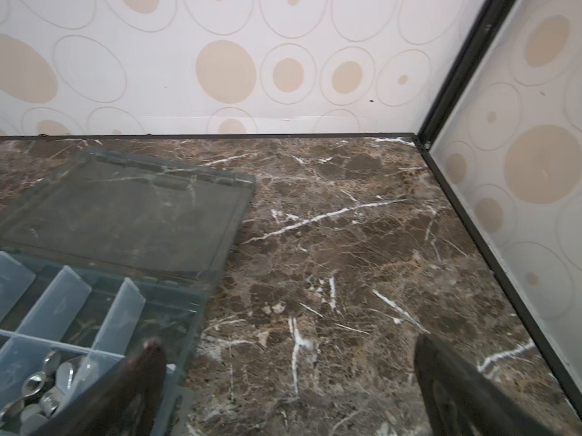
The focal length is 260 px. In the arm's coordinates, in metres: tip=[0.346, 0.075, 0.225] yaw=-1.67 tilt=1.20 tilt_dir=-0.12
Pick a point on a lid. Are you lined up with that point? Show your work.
Lid: at (134, 216)
Where the gripper would land if it went straight down: (277, 413)
Gap right in the image ≈ -0.214 m
Gap up in the image ≈ 0.217 m
Image right, in the arm's axes = (cos(yaw), sin(yaw)) = (cos(-1.67), sin(-1.67)) = (-0.099, -0.995)
Image up, in the arm's axes = (-sin(yaw), cos(yaw)) = (0.995, -0.099)
Move = gap right * image right + gap up * image up = -0.214 * (-0.099, -0.995) + 0.217 * (0.995, -0.099) = (0.237, 0.191) m
New position = tip + move = (0.346, 0.075) + (0.237, 0.191) = (0.583, 0.266) m
Distance to move = sqrt(0.237^2 + 0.191^2) = 0.304 m
Lined up (within 0.02 m)? 0.304 >= 0.02, so no
